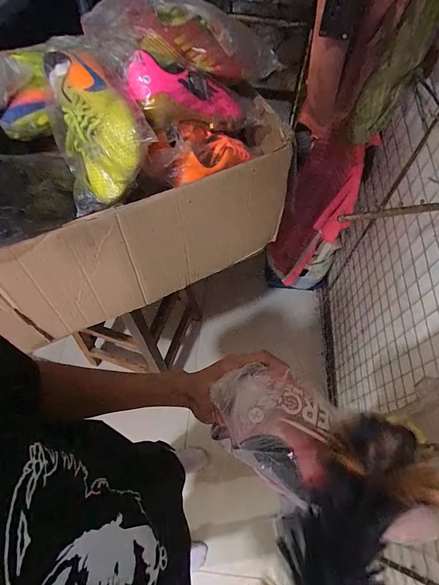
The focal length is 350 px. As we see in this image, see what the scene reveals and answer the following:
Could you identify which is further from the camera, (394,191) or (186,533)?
(394,191)

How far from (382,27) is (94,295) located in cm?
70.4

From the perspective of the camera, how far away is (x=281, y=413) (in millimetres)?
307

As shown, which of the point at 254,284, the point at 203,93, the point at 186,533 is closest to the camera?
the point at 186,533

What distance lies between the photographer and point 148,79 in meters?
0.548

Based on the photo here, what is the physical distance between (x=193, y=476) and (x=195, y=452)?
0.323 feet

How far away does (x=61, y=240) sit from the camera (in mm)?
553

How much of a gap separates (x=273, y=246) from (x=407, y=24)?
3.044ft

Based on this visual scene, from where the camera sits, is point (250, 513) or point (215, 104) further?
point (250, 513)

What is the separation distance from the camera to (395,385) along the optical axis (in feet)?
3.138

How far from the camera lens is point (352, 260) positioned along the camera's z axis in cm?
133.6

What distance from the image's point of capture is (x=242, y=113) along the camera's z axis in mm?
686

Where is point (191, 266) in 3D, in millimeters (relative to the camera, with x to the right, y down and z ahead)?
(-58, -53, 726)

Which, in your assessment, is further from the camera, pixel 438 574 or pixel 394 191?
pixel 394 191

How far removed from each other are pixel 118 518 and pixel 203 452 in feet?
3.930

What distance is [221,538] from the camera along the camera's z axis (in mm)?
1293

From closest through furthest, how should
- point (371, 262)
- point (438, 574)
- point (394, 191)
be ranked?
point (438, 574)
point (394, 191)
point (371, 262)

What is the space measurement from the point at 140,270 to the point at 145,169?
19.2cm

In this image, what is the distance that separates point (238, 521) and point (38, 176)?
1.334 meters

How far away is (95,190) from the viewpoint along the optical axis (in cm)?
58.7

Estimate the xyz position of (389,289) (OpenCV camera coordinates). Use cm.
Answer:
(49.3, -1.0, 102.5)

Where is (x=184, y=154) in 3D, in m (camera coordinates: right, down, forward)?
(-0.057, -0.225, 0.574)

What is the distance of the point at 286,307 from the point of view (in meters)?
1.732
